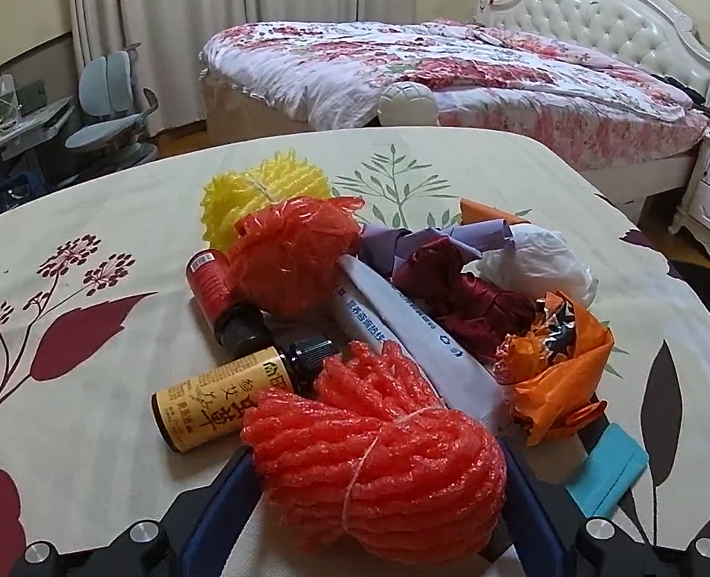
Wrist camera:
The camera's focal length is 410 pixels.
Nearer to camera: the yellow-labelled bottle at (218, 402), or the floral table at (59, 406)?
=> the yellow-labelled bottle
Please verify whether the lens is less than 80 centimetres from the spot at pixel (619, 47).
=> no
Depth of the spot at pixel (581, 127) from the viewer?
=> 83.1 centimetres
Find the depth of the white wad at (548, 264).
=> 16.6 centimetres
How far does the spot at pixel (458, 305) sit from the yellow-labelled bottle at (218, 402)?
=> 10.2 centimetres
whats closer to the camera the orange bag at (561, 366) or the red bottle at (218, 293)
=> the orange bag
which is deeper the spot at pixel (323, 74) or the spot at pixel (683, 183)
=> the spot at pixel (683, 183)
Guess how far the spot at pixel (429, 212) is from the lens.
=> 26.4 centimetres
